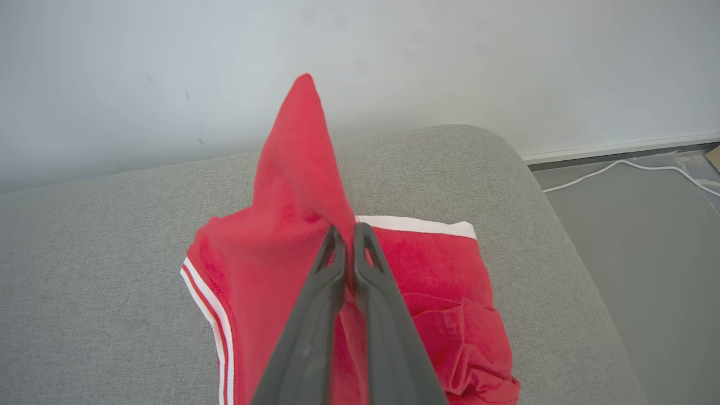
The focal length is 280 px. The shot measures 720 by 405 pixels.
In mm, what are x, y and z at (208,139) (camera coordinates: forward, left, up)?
(454, 246, 102)

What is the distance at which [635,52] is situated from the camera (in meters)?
0.40

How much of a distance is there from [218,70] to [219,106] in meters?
0.06

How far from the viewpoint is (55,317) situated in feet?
0.82

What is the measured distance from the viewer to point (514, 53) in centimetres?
37.6

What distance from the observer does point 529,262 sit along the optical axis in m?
0.28

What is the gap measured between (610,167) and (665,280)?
305 mm

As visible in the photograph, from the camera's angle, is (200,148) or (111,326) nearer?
(111,326)

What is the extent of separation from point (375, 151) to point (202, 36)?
0.800 ft

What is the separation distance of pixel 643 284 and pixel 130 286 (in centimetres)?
88.0

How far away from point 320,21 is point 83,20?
260 mm

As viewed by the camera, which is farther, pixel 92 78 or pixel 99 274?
pixel 92 78

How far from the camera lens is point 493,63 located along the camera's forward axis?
386 millimetres

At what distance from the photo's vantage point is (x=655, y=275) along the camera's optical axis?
563 millimetres

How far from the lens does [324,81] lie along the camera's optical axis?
1.266ft

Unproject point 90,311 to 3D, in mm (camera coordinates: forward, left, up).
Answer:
(252, 253, -105)

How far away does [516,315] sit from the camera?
0.25m

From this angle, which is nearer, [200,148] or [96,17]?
[96,17]

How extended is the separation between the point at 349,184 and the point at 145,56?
0.968 ft

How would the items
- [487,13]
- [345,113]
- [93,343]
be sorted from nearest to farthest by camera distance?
[93,343]
[487,13]
[345,113]

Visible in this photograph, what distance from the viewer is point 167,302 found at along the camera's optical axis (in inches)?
9.95

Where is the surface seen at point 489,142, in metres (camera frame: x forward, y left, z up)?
(0.373, -0.178, 0.080)

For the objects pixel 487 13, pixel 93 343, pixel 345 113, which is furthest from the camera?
pixel 345 113
